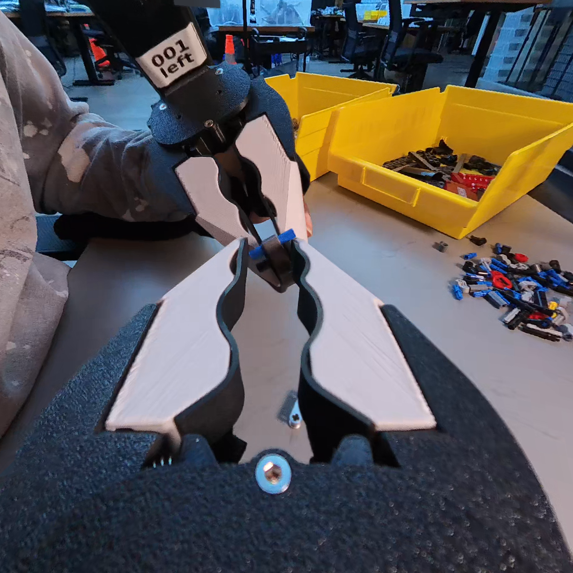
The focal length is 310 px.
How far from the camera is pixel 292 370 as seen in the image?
22.7 centimetres

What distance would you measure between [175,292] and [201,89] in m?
0.162

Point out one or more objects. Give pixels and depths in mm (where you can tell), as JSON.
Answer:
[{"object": "pin", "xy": [285, 236], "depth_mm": 146}, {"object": "small grey plate", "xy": [294, 415]}, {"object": "connector", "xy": [273, 268], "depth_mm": 152}]

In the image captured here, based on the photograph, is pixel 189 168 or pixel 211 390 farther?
pixel 189 168

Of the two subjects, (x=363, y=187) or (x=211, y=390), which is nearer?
(x=211, y=390)

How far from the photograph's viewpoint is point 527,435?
0.200m

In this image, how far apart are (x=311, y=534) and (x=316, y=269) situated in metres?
0.080

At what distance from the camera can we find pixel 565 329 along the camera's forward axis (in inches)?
10.22

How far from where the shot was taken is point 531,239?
0.364 m

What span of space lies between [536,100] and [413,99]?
0.169 meters

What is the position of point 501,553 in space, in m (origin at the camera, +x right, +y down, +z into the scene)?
(0.030, 0.037, 0.046)

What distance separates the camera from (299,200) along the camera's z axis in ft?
0.542

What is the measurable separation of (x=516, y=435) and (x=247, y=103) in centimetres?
26.4

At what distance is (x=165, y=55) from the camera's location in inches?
6.98

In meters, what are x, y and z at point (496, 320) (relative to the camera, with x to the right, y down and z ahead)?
(0.176, 0.028, 0.270)

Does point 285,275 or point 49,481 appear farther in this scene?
point 285,275

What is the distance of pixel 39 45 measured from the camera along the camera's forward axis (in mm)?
2587

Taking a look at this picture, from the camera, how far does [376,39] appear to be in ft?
12.512
